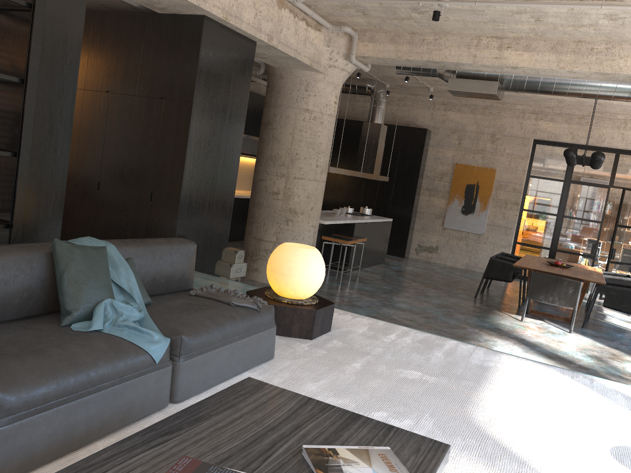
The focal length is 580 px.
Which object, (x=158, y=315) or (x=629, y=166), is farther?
(x=629, y=166)

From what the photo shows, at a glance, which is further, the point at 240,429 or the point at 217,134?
the point at 217,134

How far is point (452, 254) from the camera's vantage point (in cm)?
1358

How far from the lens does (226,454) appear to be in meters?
1.87

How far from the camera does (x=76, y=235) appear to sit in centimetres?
648

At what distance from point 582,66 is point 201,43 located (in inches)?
172

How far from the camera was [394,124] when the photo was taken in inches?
552

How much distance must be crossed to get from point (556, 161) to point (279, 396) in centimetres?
1194

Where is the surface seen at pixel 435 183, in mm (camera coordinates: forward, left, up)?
(13675, -2809, 1240)

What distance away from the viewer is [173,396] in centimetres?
288

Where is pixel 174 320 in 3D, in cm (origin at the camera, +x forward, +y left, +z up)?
(300, 72, -43)

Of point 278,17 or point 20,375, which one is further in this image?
point 278,17

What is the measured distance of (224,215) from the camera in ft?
21.8

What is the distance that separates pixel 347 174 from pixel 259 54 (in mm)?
3223

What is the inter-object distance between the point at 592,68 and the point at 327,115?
3394 mm

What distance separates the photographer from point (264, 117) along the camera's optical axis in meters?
8.39

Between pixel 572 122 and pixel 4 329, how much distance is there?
12.3m

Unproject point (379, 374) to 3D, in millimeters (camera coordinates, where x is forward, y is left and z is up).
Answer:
(3818, -419, -900)

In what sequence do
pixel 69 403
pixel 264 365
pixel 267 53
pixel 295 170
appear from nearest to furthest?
1. pixel 69 403
2. pixel 264 365
3. pixel 267 53
4. pixel 295 170

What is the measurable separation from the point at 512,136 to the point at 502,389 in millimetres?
10063

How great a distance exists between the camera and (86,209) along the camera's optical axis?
6399mm

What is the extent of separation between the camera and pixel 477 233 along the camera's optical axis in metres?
13.3

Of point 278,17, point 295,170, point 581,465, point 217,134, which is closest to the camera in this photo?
point 581,465
